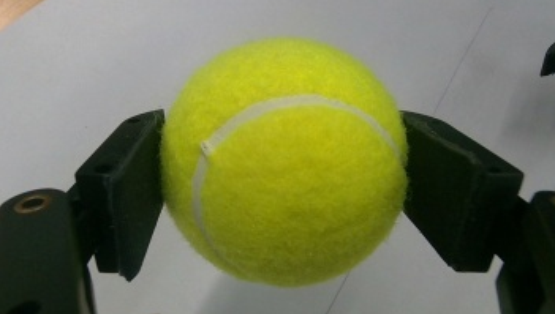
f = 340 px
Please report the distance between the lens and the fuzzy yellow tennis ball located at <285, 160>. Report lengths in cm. 8.0
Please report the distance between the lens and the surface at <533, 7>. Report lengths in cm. 33.3
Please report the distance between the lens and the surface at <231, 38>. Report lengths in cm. 26.9
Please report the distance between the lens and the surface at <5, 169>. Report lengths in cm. 19.9
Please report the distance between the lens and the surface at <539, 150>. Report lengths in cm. 25.9
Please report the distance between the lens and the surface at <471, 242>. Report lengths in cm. 8.3
